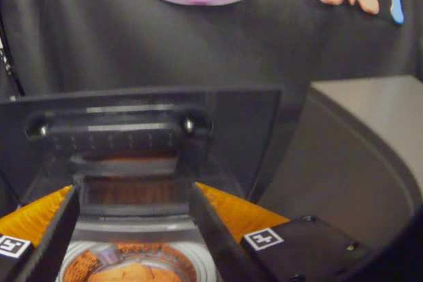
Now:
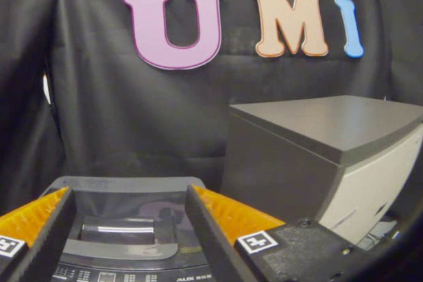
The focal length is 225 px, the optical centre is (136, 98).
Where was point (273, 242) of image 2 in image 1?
on the gripper
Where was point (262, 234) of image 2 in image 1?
on the gripper
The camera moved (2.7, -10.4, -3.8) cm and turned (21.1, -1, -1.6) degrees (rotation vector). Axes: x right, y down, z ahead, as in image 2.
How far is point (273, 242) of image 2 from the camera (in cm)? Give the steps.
Match in image 1: it moves with the camera, so can't triangulate
Depth ≈ 5.7 cm
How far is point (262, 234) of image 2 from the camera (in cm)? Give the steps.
Match in image 1: it moves with the camera, so can't triangulate
Depth ≈ 6.5 cm
